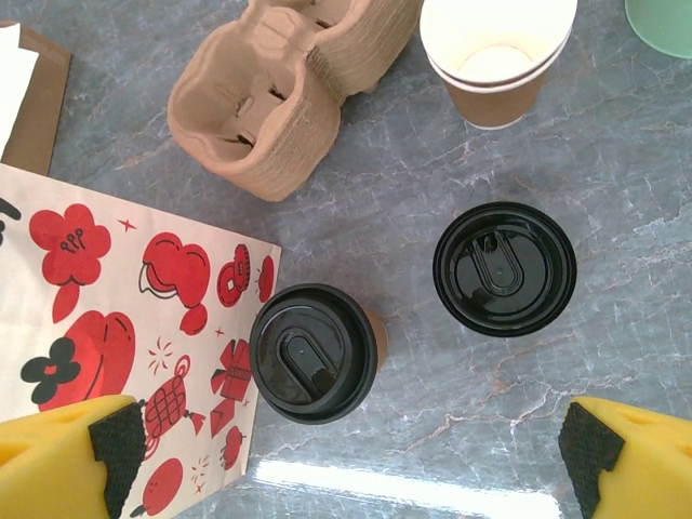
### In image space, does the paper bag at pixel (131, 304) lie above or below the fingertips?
Above

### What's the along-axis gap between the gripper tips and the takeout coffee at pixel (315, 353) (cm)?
14.1 centimeters

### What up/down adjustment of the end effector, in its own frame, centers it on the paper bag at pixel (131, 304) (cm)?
5.7 centimeters down

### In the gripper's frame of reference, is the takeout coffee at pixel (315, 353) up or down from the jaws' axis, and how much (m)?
0.096 meters down

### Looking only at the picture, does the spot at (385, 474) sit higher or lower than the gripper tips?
Lower

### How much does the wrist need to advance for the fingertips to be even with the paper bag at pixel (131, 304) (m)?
0.135 meters

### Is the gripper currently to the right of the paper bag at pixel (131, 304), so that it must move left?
Yes

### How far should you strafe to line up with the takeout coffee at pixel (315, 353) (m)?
0.022 meters to the left

